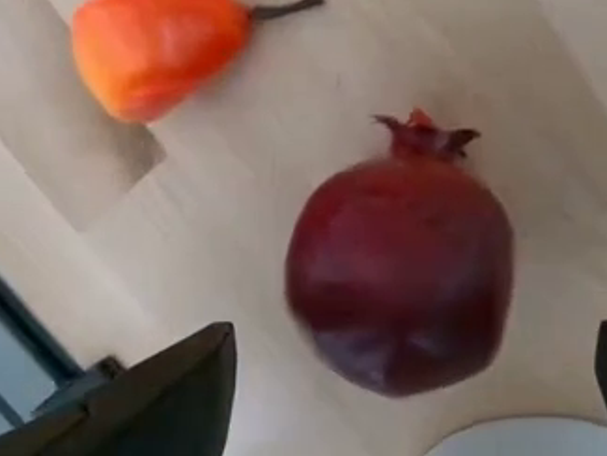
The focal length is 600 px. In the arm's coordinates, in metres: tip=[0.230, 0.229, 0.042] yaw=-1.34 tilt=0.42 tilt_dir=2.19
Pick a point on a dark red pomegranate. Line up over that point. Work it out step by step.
Dark red pomegranate: at (398, 277)
Spot straight below the gripper: (413, 345)
Offset right in the image: about -0.001 m
Offset up in the image: about 0.017 m
Image right, in the arm's axes = (cos(yaw), sin(yaw)) = (cos(-1.34), sin(-1.34)) = (0.229, -0.973)
Image up, in the arm's axes = (-sin(yaw), cos(yaw)) = (0.973, 0.229)
Move = offset right * image right + offset up * image up = -0.001 * (0.229, -0.973) + 0.017 * (0.973, 0.229) = (0.016, 0.005) m
Target = tip + move = (0.230, 0.229) + (0.016, 0.005) = (0.246, 0.234) m
Length of the move = sqrt(0.016^2 + 0.005^2) = 0.017 m
Lined up before the move (within 0.02 m)? 0.017 < 0.02, so yes
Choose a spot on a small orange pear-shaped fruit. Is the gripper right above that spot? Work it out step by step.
Small orange pear-shaped fruit: at (154, 45)
Spot straight below the gripper: (413, 345)
Offset right in the image: about -0.057 m
Offset up in the image: about 0.046 m
Image right, in the arm's axes = (cos(yaw), sin(yaw)) = (cos(-1.34), sin(-1.34)) = (0.229, -0.973)
Image up, in the arm's axes = (-sin(yaw), cos(yaw)) = (0.973, 0.229)
Move = offset right * image right + offset up * image up = -0.057 * (0.229, -0.973) + 0.046 * (0.973, 0.229) = (0.032, 0.066) m
Target = tip + move = (0.230, 0.229) + (0.032, 0.066) = (0.262, 0.295) m
Length of the move = sqrt(0.032^2 + 0.066^2) = 0.073 m
Lined up (within 0.02 m)? 0.073 >= 0.02, so no
